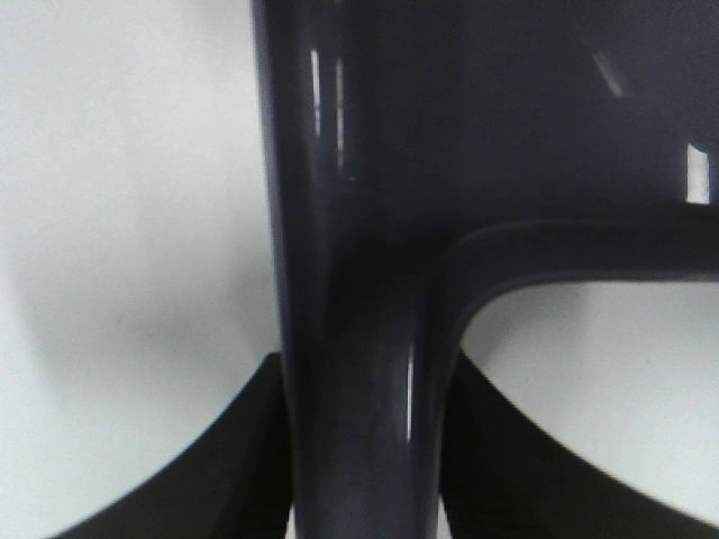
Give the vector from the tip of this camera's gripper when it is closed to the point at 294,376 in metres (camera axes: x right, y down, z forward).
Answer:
(-0.014, -0.003, 0.000)

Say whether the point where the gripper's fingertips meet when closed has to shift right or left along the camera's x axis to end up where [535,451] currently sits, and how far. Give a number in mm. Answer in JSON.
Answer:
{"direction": "right", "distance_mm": 26}

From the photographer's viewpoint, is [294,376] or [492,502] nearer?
[492,502]

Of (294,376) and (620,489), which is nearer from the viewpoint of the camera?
(620,489)

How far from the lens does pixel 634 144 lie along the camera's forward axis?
0.11 meters

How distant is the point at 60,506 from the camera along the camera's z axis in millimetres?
131

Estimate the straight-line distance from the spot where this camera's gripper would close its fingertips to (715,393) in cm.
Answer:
8.3

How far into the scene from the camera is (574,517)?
6.3 cm

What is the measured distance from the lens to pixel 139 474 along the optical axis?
130 mm

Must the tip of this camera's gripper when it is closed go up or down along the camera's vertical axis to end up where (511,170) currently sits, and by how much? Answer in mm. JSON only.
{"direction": "up", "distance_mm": 47}

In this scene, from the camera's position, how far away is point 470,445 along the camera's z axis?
0.09m

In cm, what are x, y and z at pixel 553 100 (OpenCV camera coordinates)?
(3.9, -2.9, 11.1)

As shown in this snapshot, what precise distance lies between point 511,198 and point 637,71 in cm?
3.4

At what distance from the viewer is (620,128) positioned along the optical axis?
11.2cm

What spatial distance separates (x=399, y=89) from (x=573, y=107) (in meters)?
0.04

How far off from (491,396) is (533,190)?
4.4cm

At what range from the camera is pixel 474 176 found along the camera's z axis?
4.50 inches

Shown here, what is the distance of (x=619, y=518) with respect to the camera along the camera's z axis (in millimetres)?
62

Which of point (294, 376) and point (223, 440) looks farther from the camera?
point (294, 376)

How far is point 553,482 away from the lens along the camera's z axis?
72mm

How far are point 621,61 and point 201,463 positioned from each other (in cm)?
10.3

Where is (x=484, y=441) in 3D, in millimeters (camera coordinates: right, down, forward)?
(20, 30, 86)

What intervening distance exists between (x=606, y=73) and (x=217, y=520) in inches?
4.02

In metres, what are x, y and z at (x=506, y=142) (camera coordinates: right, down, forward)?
(0.030, -0.021, 0.113)

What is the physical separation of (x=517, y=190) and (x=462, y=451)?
53mm
